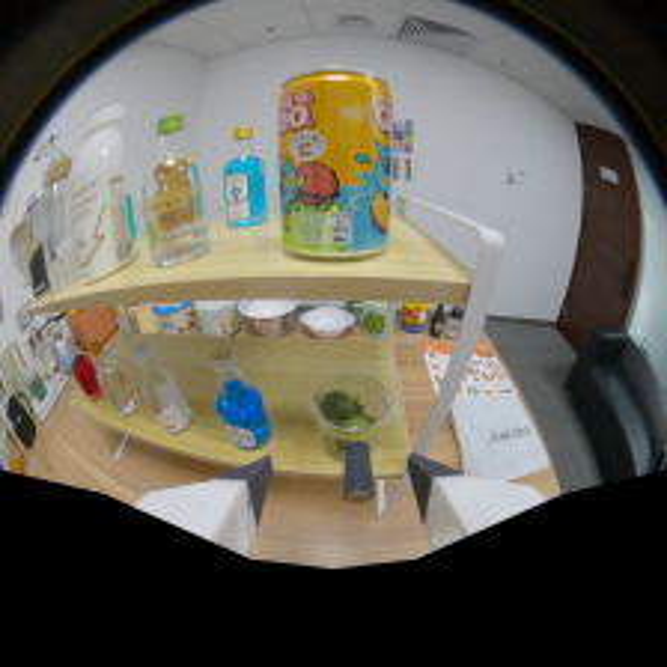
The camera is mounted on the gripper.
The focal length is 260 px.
From the viewpoint of this photo, the wooden shelf at 269,269 is 4.3 inches away.
Seen from the camera, the yellow can at 334,165 lies at a depth of 3.4 inches.
The surface at 260,442 is at a depth of 8.3 inches.
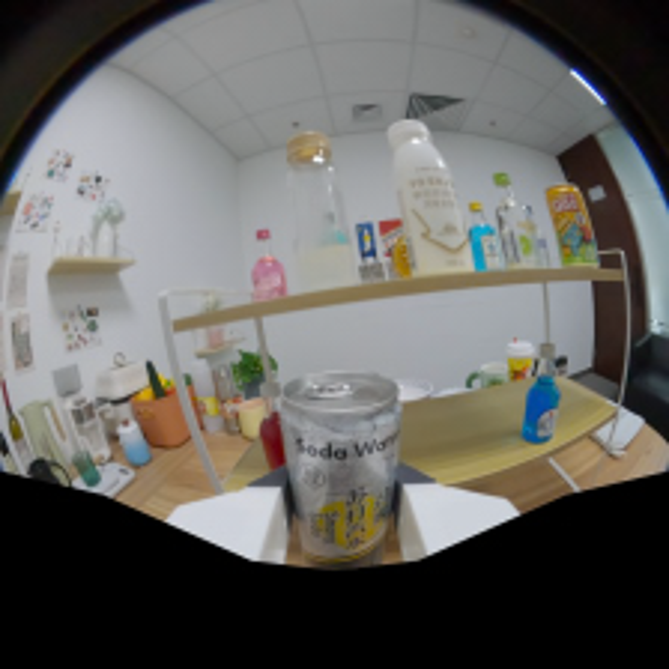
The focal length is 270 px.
From the viewpoint of this photo, the blue bottle at 542,407 is 7.1 inches away.
Seen from the camera, the wooden shelf at 446,282 lies at a depth of 6.2 inches.
The tall white bottle at 425,195 is at a depth of 6.5 inches.
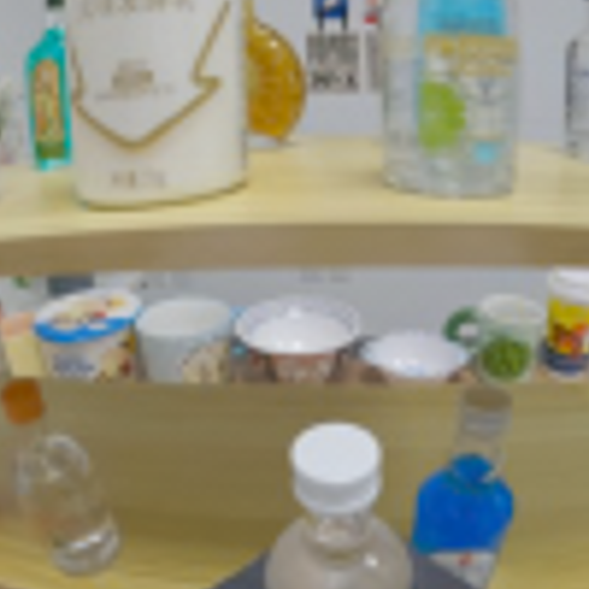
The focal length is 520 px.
From the viewpoint of this photo, the green-capped bottle at 450,44 is 4.4 inches away.
Seen from the camera, the small blue bottle at 468,503 lies at a depth of 6.7 inches.
The surface at 309,150 is at a depth of 9.0 inches.
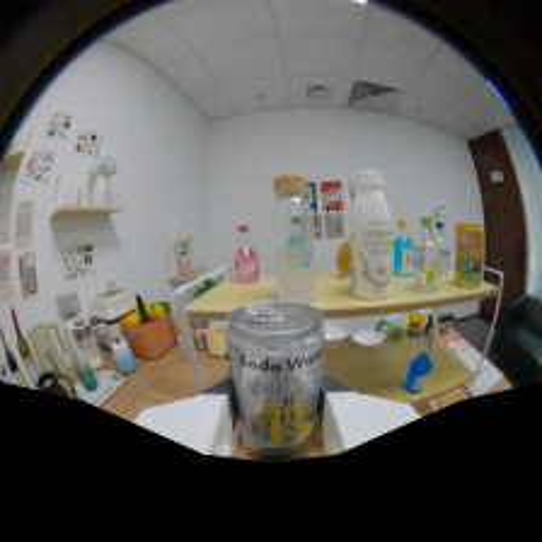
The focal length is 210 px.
From the viewpoint of this photo, the soda can at 277,378 is 3.5 inches away.
Seen from the camera, the shelf at 339,303 lies at a depth of 8.7 inches.
The surface at 187,260 is at a depth of 56.2 inches.
